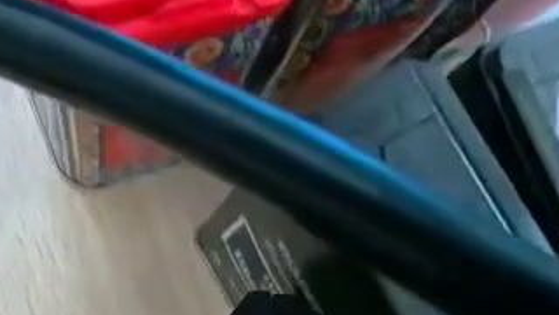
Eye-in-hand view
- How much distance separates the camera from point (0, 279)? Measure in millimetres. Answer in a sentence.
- Its depth is about 138 millimeters.
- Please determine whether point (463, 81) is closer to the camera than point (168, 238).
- Yes.
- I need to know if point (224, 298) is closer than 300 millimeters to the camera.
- Yes.
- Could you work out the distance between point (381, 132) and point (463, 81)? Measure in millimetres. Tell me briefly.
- Roughly 19 millimeters in a straight line.
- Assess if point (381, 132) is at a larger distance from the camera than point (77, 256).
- No.
